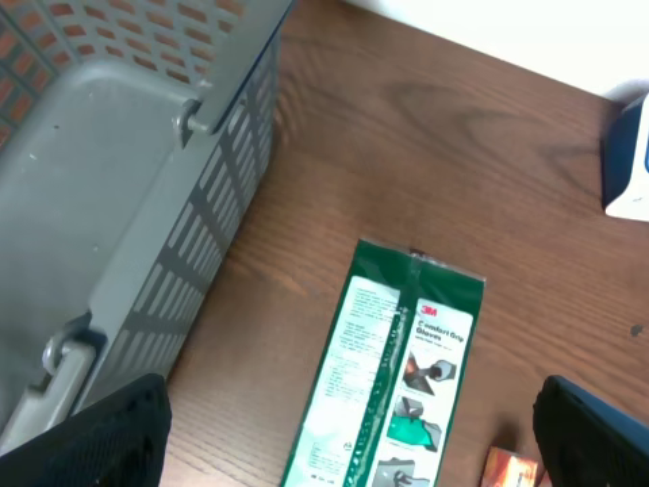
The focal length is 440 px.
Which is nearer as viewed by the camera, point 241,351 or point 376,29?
point 241,351

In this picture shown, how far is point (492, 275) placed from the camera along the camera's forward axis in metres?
0.454

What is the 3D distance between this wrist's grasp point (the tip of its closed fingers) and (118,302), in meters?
0.114

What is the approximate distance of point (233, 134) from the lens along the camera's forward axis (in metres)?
0.263

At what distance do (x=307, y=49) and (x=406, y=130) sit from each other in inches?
5.98

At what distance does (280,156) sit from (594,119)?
37.6 cm

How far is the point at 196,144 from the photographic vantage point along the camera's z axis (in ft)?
0.644

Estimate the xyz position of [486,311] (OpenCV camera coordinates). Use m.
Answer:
(0.167, 0.070, 0.444)

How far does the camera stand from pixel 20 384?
393 mm

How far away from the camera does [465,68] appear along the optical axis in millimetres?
518

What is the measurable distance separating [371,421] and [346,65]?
388 millimetres

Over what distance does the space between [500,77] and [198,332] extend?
44.8 centimetres

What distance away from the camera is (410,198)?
473mm

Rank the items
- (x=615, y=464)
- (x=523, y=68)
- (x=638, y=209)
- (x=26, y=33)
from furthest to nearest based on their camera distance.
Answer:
(x=523, y=68) → (x=638, y=209) → (x=26, y=33) → (x=615, y=464)

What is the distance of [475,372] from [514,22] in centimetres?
38.0

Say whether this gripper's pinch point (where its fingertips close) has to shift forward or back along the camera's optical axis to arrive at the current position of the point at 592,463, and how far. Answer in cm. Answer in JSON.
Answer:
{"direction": "back", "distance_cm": 2.2}

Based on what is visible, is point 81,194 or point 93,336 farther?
point 81,194

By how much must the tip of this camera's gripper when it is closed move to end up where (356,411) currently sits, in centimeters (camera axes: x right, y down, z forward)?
(2.5, 12.2, 31.0)

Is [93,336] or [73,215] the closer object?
[93,336]

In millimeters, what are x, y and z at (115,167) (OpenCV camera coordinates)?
(-207, -76, 447)

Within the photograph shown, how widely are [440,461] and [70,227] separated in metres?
0.413

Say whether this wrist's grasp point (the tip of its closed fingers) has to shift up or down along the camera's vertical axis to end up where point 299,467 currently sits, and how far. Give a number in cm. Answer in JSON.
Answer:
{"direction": "down", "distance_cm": 16.6}

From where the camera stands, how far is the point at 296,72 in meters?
0.507

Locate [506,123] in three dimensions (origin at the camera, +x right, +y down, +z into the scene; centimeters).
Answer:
(21.3, -14.0, 50.1)

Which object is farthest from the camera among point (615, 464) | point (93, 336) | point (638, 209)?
point (638, 209)

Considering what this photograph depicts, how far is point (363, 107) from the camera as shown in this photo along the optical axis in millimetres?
499

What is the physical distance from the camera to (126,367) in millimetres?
246
